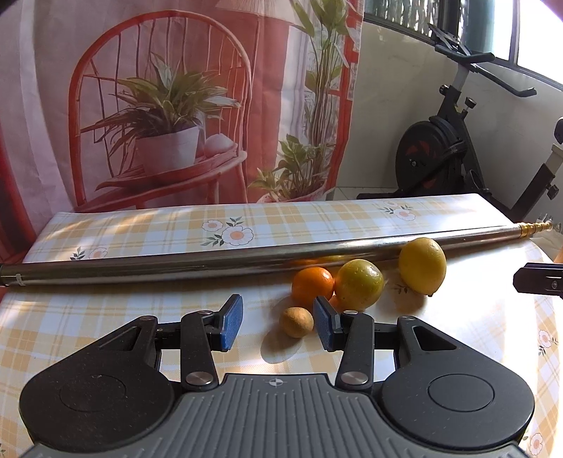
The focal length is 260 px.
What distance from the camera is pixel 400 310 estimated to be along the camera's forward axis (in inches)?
9.45

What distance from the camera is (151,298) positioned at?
23.1 cm

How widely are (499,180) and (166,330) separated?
1384mm

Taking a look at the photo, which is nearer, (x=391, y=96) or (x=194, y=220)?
(x=194, y=220)

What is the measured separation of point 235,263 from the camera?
0.25m

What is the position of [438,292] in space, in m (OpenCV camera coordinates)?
(0.187, 0.061, 0.260)

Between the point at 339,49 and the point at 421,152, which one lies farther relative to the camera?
the point at 421,152

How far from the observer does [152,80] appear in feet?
1.23

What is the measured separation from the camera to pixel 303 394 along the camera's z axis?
0.06 m

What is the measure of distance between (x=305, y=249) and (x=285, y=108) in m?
0.54

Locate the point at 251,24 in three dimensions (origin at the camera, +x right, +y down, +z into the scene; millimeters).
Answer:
(-56, -470, 434)

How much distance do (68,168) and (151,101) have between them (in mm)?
194

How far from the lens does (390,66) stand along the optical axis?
42.62 inches

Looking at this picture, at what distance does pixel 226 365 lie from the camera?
187mm

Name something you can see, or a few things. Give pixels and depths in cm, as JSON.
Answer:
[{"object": "yellow-green citrus", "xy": [358, 283], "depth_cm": 21.9}, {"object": "small brown fruit", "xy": [296, 322], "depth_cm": 20.2}, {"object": "metal pole", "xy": [210, 262], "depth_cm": 24.5}, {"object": "table", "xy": [105, 317], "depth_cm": 20.4}]

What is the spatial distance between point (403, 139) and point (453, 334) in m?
1.31

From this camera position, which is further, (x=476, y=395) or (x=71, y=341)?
(x=71, y=341)

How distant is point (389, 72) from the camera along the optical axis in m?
1.10
